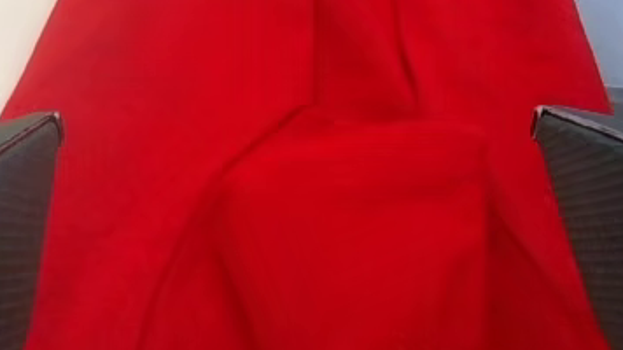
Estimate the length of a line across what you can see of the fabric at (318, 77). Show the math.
Real span ≈ 16.9 cm
Edges: (23, 77), (597, 77)
Span in pixels = 597 − 23 = 574 px
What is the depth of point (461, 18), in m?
0.22
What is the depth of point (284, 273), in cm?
16.8
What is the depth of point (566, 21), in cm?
21.3
